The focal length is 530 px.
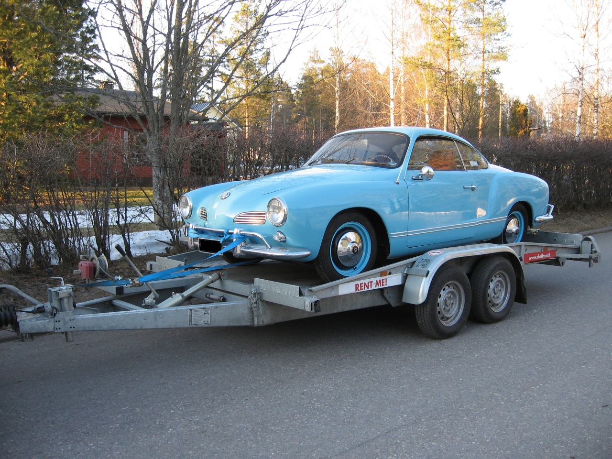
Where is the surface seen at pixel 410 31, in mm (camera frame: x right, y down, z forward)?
(5759, -10850, 29203)

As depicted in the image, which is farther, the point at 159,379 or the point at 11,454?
the point at 159,379

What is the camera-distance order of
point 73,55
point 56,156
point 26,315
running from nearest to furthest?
point 26,315, point 56,156, point 73,55

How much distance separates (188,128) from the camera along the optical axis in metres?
9.27

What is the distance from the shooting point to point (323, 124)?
2098 inches

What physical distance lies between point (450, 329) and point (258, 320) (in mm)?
2023

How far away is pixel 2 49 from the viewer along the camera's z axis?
53.2 ft

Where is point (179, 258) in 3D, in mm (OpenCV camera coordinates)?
(-1362, 316, 5711)

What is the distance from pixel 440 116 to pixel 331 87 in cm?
1157

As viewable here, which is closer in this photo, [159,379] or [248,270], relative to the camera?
[159,379]

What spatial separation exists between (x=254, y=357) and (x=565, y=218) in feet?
40.4

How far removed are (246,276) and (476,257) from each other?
2510mm

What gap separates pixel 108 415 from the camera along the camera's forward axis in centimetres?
367

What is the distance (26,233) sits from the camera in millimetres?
6844

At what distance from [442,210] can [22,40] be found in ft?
46.6

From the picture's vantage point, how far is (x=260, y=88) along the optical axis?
10.8 meters

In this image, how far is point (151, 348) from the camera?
509 centimetres

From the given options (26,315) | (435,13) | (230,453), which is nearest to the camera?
(230,453)

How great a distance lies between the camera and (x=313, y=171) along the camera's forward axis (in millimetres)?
5602

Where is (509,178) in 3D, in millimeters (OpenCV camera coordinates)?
(2554, -644, 6664)

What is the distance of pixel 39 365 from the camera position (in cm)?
465

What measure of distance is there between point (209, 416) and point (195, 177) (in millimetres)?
5315

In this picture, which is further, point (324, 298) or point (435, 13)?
point (435, 13)
